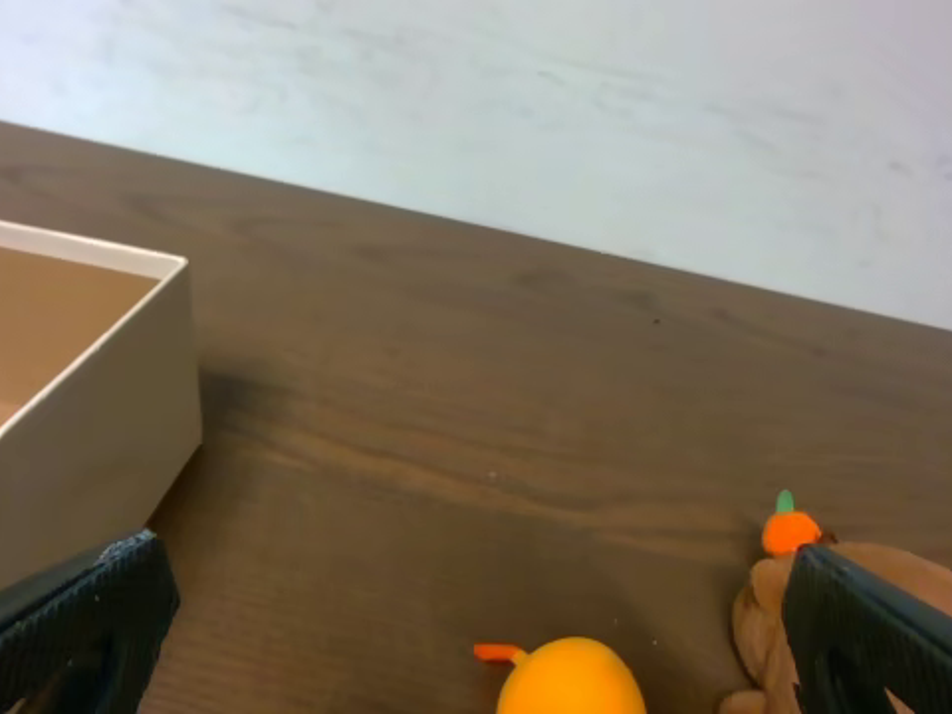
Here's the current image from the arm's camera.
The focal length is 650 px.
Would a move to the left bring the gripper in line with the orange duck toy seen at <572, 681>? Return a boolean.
False
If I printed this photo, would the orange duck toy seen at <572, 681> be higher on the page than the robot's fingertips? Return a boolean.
False.
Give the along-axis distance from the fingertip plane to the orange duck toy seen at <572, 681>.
71 millimeters.
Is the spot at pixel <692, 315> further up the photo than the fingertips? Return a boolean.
True.
